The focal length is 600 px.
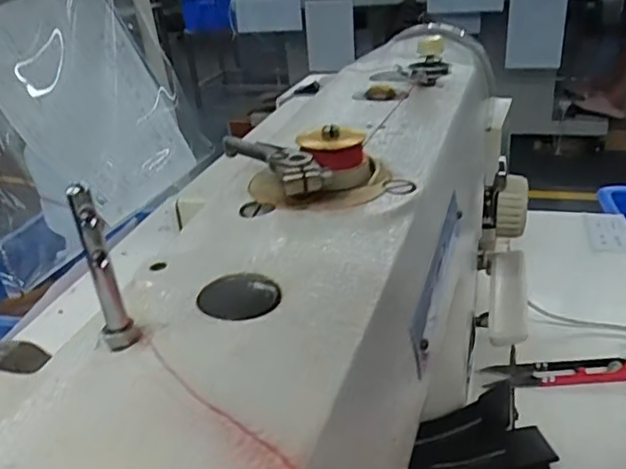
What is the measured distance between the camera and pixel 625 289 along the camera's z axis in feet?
1.926

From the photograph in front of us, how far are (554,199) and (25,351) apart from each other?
268.9 centimetres

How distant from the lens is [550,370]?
16.80 inches

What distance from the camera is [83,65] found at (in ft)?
1.834

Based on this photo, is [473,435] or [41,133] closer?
[473,435]

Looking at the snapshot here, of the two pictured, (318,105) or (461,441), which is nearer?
(461,441)

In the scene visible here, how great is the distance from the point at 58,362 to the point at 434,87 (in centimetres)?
25.2

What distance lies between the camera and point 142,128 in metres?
0.617

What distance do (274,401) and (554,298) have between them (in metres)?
0.532

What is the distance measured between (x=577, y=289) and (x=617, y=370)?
179 millimetres

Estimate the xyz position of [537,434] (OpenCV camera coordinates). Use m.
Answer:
(0.141, 0.126, 0.375)

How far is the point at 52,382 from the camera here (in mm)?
132

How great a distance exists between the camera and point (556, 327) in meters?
0.465

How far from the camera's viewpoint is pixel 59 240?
508 millimetres

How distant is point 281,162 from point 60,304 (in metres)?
0.446

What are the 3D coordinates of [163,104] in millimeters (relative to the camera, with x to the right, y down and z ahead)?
(-158, -137, 634)

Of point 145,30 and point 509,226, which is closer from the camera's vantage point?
point 509,226

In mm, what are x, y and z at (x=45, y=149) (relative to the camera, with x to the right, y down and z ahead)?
(-244, -77, 551)

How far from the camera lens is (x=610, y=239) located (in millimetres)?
590

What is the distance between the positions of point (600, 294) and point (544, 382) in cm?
21.3

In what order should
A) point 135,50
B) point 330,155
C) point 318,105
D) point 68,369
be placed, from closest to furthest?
point 68,369 → point 330,155 → point 318,105 → point 135,50

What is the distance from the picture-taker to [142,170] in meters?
0.609

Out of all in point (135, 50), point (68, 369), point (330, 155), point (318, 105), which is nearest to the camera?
point (68, 369)
